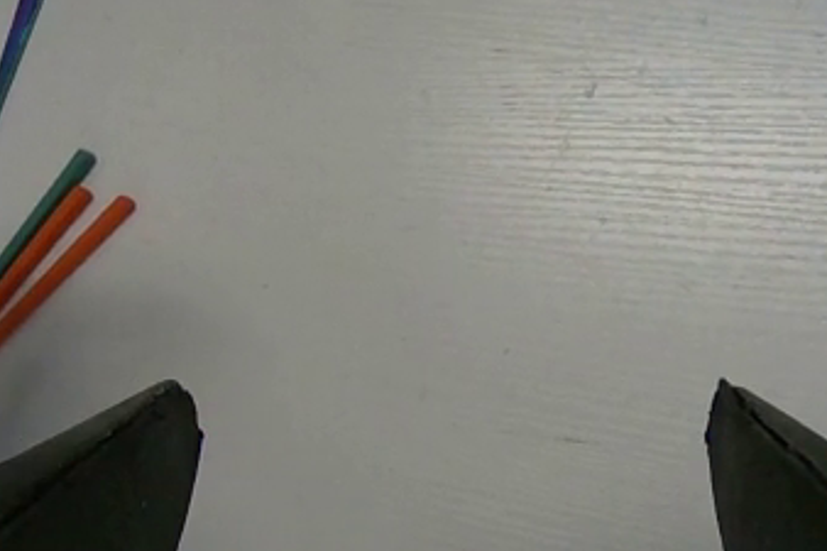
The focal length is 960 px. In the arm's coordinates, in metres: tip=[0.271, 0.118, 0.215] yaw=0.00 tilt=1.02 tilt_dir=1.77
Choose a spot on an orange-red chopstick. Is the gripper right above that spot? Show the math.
Orange-red chopstick: pixel (113, 216)
Going straight down, the gripper lands at: (648, 400)
Gap right in the picture ≈ -0.228 m
Gap up in the picture ≈ 0.076 m
Picture right, in the arm's axes = (cos(yaw), sin(yaw)) = (cos(0.00), sin(0.00)) = (1.000, 0.000)
Picture up, in the arm's axes = (-sin(yaw), cos(yaw)) = (0.000, 1.000)
Move = gap right * picture right + gap up * picture up = -0.228 * (1.000, 0.000) + 0.076 * (0.000, 1.000) = (-0.228, 0.076) m
Goal = tip + move = (0.271, 0.118) + (-0.228, 0.076) = (0.043, 0.194) m
Length of the move = sqrt((-0.228)^2 + 0.076^2) = 0.240 m
Lined up (within 0.02 m)? 0.240 >= 0.02, so no
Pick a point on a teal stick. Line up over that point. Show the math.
Teal stick: pixel (81, 162)
Going straight down, the gripper lands at: (648, 400)
Gap right in the picture ≈ -0.244 m
Gap up in the picture ≈ 0.100 m
Picture right, in the arm's axes = (cos(yaw), sin(yaw)) = (cos(0.00), sin(0.00)) = (1.000, 0.000)
Picture up, in the arm's axes = (-sin(yaw), cos(yaw)) = (0.000, 1.000)
Move = gap right * picture right + gap up * picture up = -0.244 * (1.000, 0.000) + 0.100 * (0.000, 1.000) = (-0.244, 0.100) m
Goal = tip + move = (0.271, 0.118) + (-0.244, 0.100) = (0.027, 0.218) m
Length of the move = sqrt((-0.244)^2 + 0.100^2) = 0.264 m
Lined up already (within 0.02 m)? 0.264 >= 0.02, so no
